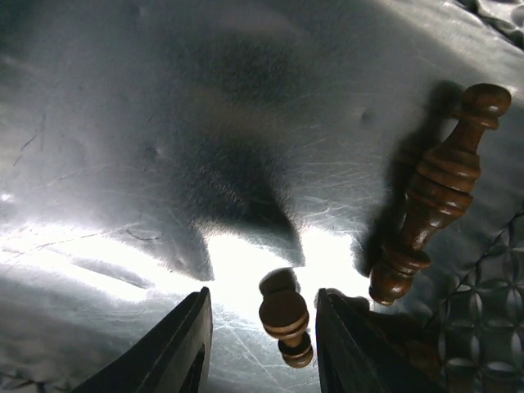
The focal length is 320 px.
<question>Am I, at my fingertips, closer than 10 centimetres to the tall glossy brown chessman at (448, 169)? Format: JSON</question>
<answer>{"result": true}</answer>
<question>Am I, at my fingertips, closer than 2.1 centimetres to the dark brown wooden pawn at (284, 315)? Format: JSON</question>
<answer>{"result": true}</answer>
